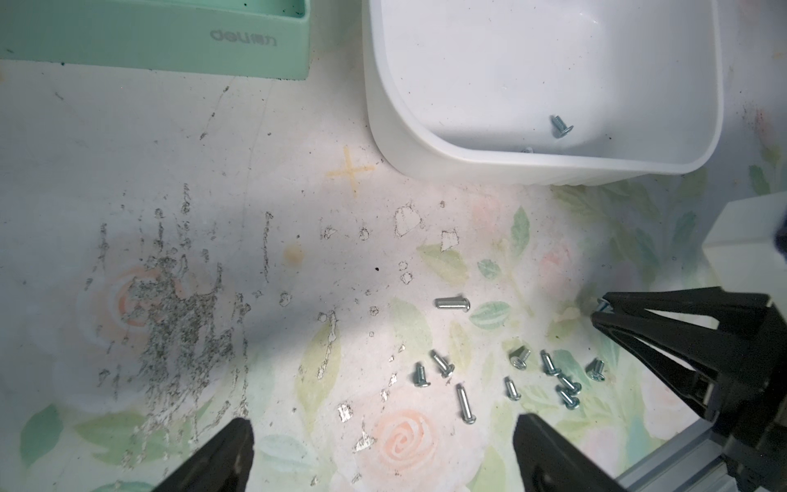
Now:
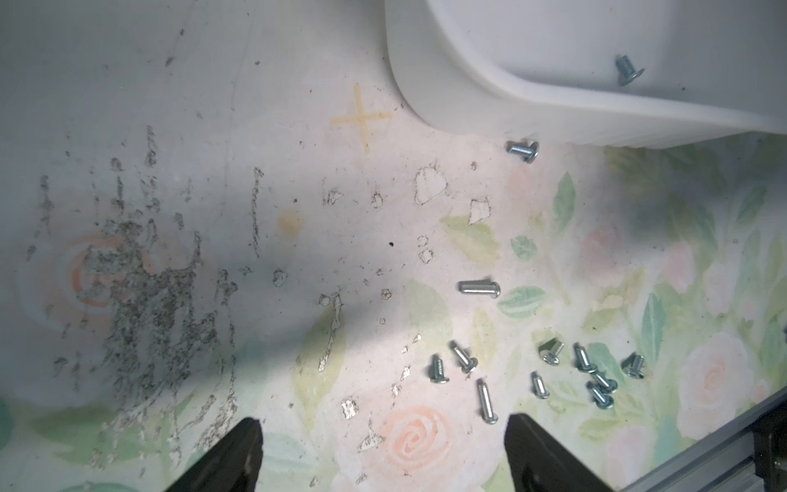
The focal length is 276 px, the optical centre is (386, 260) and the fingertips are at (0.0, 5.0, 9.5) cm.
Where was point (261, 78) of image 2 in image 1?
[272, 145]
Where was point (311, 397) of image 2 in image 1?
[311, 401]
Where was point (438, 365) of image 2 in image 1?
[421, 371]
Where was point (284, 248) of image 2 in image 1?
[289, 275]
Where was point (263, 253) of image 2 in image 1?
[272, 279]
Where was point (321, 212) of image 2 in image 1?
[319, 245]
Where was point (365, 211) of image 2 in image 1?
[354, 243]
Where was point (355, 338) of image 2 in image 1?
[348, 349]
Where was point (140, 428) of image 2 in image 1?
[165, 431]
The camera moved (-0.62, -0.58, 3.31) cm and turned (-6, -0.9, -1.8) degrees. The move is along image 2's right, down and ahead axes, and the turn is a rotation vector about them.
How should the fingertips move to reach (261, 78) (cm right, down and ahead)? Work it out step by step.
Match in image 1: (272, 145)
Lens distortion: small, but non-square pixels can throw off triangulation
Depth by eye ≈ 13.2 cm
Right of the camera ≈ -6.0 cm
Down from the camera ≈ -8.2 cm
From the fingertips = (right, down, depth) - fingertips = (-6.0, -8.2, 13.2) - (0.0, 5.0, 9.5) = (-6.0, -13.2, 3.7) cm
If I closed now, would that point be between the fingertips? no
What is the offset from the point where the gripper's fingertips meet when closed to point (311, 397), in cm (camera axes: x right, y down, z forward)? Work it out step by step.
Match in image 1: (311, 401)
Lens distortion: small
Corrected for the turn = (311, 401) rotated by (6, 0.9, 1.8) degrees = (315, 364)
Disparity in y = 364 - 397 = -33 px
Pixels from centre = 364 - 260 = 104 px
Depth = (focal length × move down - pixels from centre × move ahead) / disparity = (276 × (-0.58) - 104 × 3.31) / (-33) = (-160.08 - 344.24) / (-33) = -504.32 / (-33) = 15.3 cm
Right of the camera ≈ -4.1 cm
Down from the camera ≈ 7.0 cm
From the fingertips = (right, down, depth) - fingertips = (-4.1, 7.0, 15.3) - (0.0, 5.0, 9.5) = (-4.1, 2.0, 5.8) cm
If I closed now, would that point be between the fingertips? no
